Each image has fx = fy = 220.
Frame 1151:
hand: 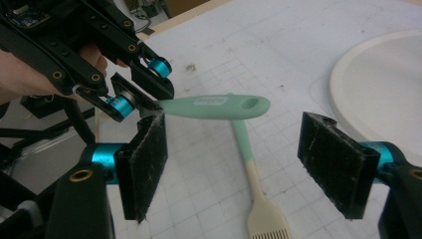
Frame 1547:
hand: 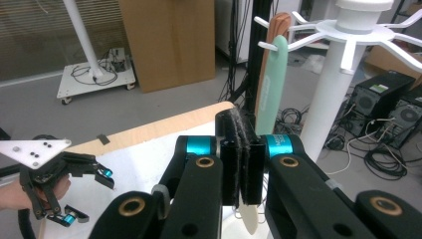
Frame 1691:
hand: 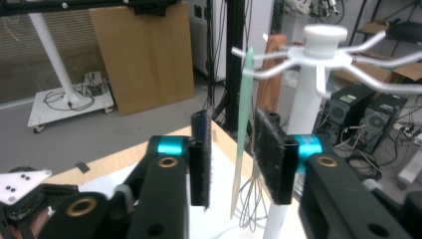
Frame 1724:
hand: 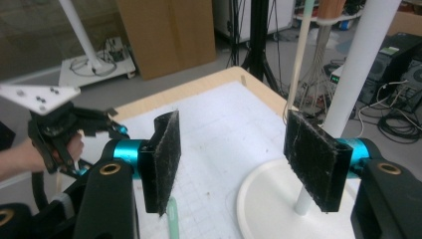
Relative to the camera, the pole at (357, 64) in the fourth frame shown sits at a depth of 0.170 metres.
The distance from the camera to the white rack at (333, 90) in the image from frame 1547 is 0.139 metres.
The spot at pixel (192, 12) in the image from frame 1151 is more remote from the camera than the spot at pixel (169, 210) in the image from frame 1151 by 0.329 metres.
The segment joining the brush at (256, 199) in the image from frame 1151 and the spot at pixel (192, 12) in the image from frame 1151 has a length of 0.498 metres.
